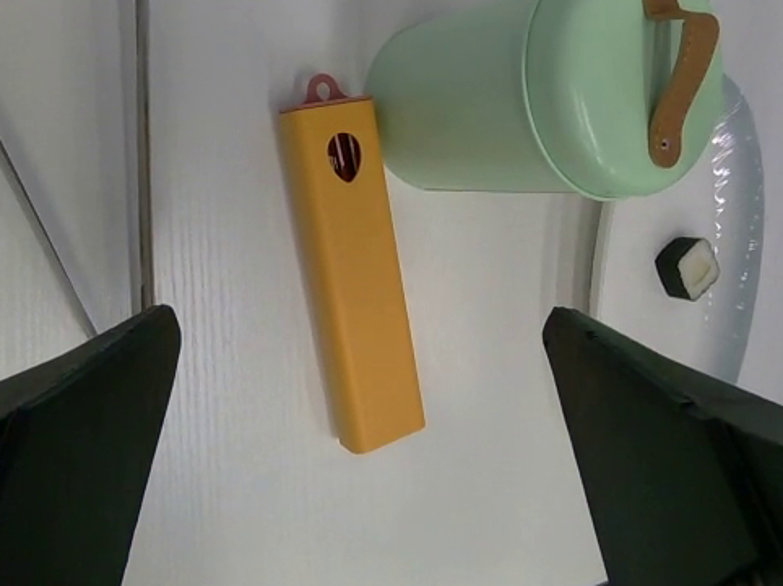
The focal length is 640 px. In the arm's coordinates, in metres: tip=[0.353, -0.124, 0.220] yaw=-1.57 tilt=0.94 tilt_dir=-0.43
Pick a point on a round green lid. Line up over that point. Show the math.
Round green lid: at (601, 70)
Where the gripper would land: (173, 262)
Gap right in the image ≈ 0.129 m
Gap up in the image ≈ 0.084 m
Image right, in the arm's axes = (cos(yaw), sin(yaw)) = (cos(-1.57), sin(-1.57)) = (0.001, -1.000)
Image up, in the arm's axes = (-sin(yaw), cos(yaw)) = (1.000, 0.001)
Move = gap right × image right + gap up × image up = 0.129 × (0.001, -1.000) + 0.084 × (1.000, 0.001) = (0.084, -0.129) m
New position = tip + move = (0.353, -0.124) + (0.084, -0.129) = (0.437, -0.253) m
Length of the move = √(0.084² + (-0.129)²) = 0.154 m
Lined up before moving (within 0.02 m)? 0.154 ≥ 0.02, so no
